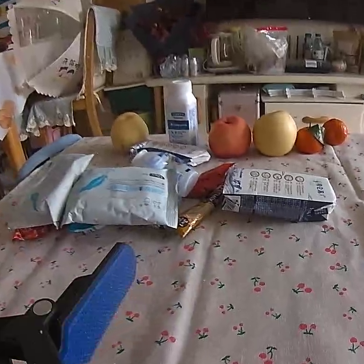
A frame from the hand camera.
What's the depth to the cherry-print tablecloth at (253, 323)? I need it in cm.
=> 20.5 centimeters
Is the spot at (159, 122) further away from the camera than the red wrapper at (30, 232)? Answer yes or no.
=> yes
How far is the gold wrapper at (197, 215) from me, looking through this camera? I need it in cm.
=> 33.7 centimeters
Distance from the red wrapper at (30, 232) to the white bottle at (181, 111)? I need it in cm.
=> 31.3 centimeters
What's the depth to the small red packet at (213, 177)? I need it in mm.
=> 370 millimeters
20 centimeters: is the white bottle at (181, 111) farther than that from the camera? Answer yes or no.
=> yes
